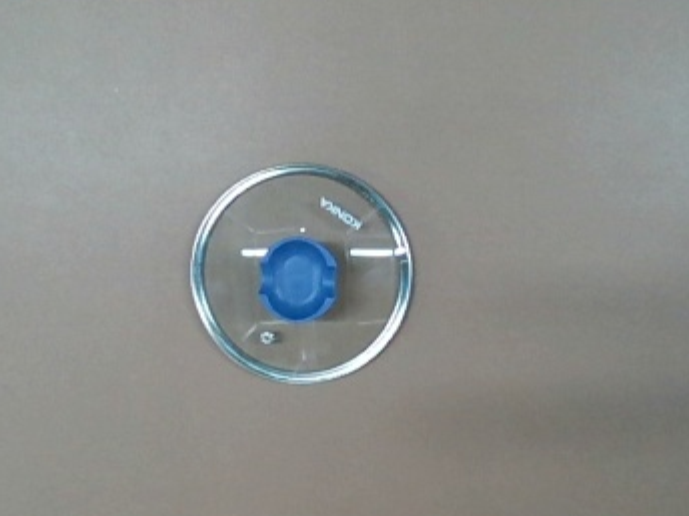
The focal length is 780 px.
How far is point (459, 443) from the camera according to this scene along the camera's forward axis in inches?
24.54

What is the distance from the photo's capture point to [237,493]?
627 millimetres

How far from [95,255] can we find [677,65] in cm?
47.1

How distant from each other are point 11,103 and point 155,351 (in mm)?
224

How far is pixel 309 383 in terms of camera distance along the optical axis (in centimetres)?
62.1

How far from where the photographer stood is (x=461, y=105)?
0.607 metres

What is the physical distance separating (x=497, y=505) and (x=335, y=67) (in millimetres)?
373

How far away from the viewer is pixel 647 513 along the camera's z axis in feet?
2.052

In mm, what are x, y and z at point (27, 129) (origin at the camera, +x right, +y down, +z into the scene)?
(-249, -100, 609)

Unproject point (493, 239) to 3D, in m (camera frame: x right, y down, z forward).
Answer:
(0.116, -0.014, 0.613)

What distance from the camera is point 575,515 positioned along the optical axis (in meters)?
0.626

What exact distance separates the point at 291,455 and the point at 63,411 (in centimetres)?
19.2

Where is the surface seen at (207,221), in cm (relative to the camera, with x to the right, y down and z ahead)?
(-10.8, -2.8, 61.1)

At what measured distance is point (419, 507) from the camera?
627mm

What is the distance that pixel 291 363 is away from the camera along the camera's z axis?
2.032 feet

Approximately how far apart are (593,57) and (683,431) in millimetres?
303

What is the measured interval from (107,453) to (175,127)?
271mm

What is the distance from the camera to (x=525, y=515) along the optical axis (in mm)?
626
